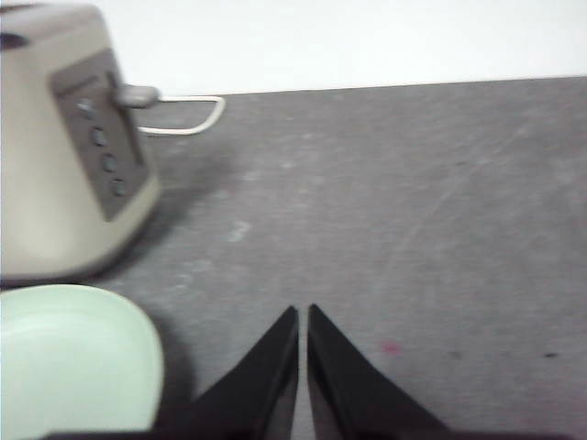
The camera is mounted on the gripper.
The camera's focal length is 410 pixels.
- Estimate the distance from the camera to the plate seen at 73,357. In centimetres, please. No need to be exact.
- 26cm
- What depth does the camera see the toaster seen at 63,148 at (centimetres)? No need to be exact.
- 27cm
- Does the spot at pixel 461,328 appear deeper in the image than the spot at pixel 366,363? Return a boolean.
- true
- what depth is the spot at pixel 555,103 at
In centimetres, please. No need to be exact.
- 56cm
